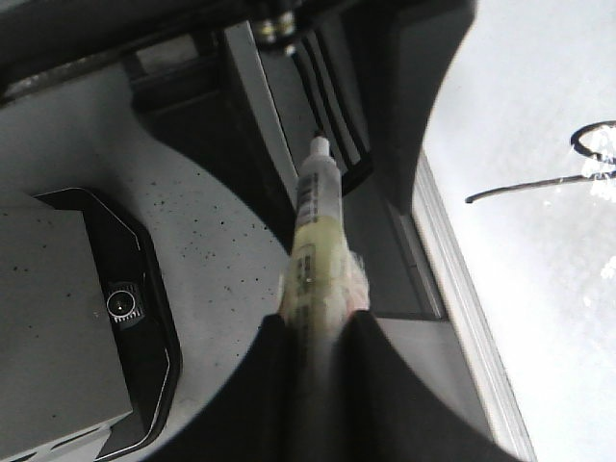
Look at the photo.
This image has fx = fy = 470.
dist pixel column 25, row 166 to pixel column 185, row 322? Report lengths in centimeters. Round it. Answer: Straight line: 48 cm.
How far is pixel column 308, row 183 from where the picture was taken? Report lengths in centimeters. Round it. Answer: Its depth is about 15 cm.
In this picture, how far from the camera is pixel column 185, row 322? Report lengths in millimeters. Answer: Close to 1028 mm.
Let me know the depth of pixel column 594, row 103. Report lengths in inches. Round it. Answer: The depth is 9 in.
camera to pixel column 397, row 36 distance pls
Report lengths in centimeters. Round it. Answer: About 10 cm.
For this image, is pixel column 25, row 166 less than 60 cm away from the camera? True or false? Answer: false
